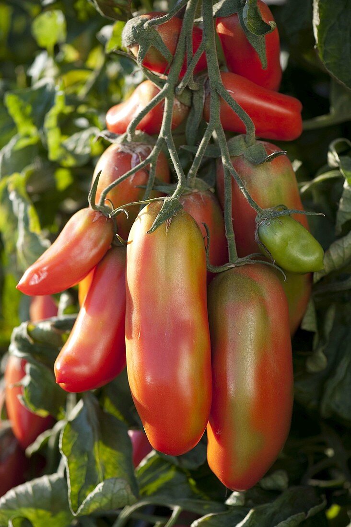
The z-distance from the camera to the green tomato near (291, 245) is thirty-eight centimetres.
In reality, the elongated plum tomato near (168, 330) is four centimetres wide.
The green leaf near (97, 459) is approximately four centimetres in width.
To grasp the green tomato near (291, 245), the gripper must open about two centimetres.
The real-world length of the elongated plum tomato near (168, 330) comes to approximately eleven centimetres.
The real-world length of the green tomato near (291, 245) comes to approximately four centimetres.
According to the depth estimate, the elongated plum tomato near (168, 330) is thirty-six centimetres from the camera.
